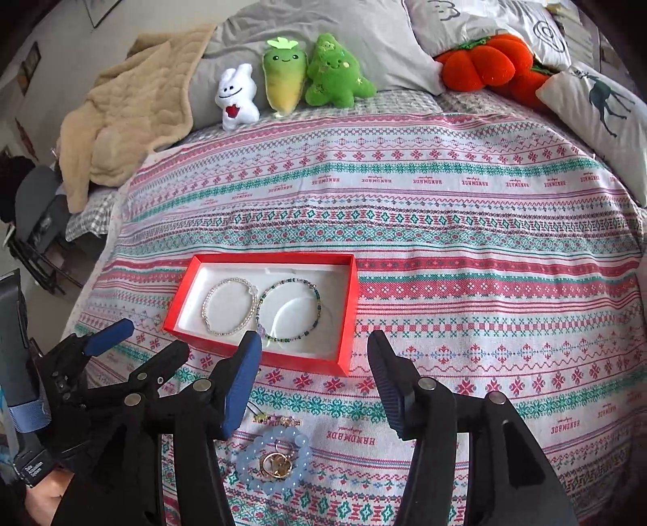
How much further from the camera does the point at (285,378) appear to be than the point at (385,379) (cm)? ~13.6 centimeters
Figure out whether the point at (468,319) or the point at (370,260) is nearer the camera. The point at (468,319)
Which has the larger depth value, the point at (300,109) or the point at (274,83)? The point at (300,109)
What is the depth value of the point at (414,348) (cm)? ~20.7 centimeters
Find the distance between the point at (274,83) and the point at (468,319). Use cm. ~62.7 centimeters
